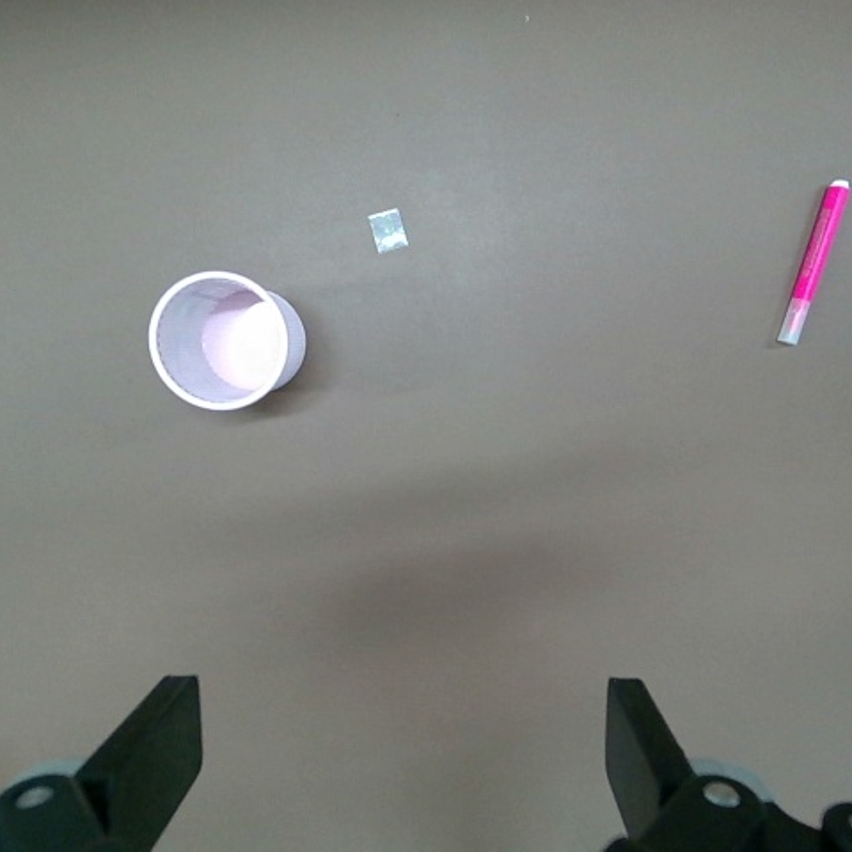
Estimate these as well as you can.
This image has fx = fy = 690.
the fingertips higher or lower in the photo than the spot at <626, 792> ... higher
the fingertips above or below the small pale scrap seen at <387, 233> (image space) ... below
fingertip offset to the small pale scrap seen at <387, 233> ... 4 cm to the left, 18 cm up, 39 cm forward
